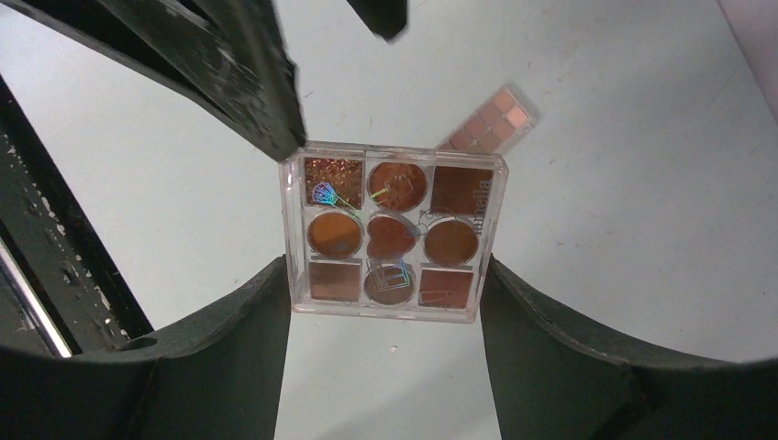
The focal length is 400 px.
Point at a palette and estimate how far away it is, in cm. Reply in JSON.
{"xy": [393, 208], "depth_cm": 12.8}
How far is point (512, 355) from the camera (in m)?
0.101
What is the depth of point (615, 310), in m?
0.429
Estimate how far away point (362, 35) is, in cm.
39.9
